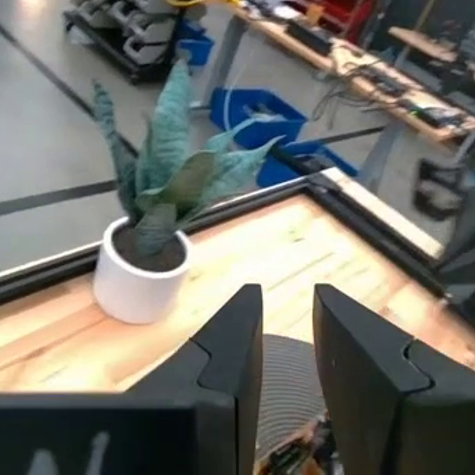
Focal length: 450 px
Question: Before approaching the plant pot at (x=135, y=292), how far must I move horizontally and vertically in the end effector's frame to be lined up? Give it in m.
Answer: Left by 0.124m and down by 0.157m.

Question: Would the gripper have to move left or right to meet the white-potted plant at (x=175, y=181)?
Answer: Left.

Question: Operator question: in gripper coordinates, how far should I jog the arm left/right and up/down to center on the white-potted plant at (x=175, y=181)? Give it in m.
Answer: Left by 0.069m and down by 0.031m.

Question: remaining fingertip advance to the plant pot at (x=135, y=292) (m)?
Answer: 0.304m.

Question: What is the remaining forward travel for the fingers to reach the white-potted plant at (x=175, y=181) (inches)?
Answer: 10.0in.

